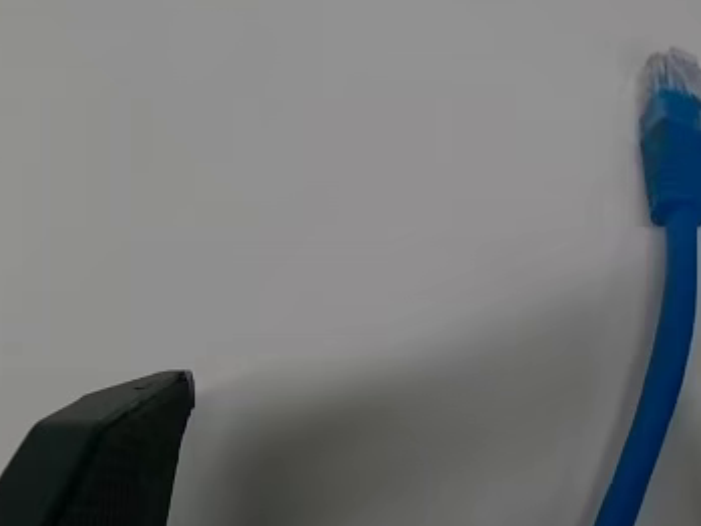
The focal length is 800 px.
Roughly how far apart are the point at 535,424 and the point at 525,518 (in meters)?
0.014

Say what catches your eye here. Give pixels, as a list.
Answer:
- blue cable [661, 344]

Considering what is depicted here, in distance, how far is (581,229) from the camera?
5.37 inches

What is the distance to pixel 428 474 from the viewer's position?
110 millimetres

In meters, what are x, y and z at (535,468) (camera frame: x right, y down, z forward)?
(0.026, 0.030, 0.111)

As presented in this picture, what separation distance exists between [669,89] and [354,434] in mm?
87

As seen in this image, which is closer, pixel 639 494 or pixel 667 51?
pixel 639 494

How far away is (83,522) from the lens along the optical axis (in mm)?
68

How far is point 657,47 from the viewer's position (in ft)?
0.539

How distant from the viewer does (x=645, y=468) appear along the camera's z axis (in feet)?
0.345

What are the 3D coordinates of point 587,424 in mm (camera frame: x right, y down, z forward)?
(35, 24, 115)

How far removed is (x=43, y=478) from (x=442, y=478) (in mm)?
58

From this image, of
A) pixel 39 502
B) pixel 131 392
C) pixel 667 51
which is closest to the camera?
pixel 39 502

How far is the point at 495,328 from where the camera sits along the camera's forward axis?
12.3 centimetres

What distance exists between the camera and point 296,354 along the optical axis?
118mm

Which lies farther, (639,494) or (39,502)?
(639,494)

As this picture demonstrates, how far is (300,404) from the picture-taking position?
0.114 metres
